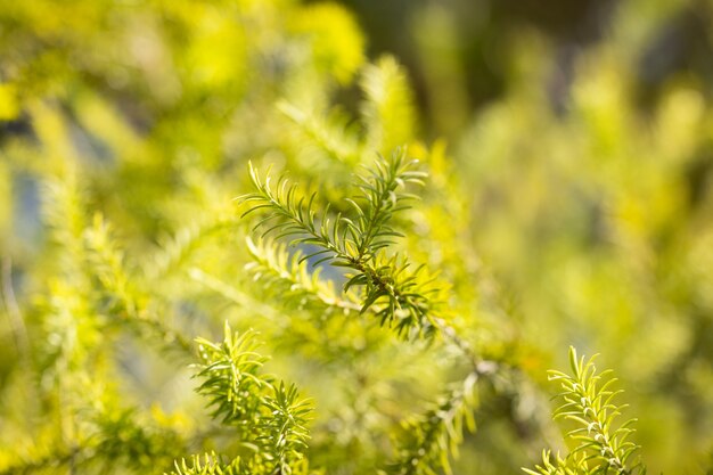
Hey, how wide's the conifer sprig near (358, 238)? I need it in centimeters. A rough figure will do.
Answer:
4 cm
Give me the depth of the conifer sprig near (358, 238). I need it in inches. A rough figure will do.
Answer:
12 in
